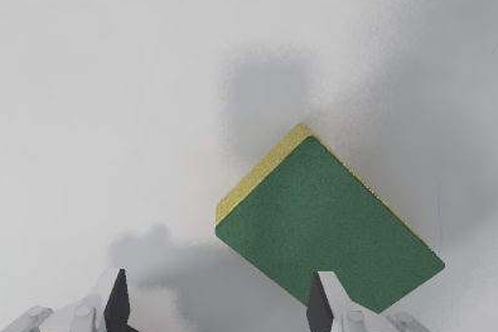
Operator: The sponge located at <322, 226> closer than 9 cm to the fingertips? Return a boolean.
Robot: True
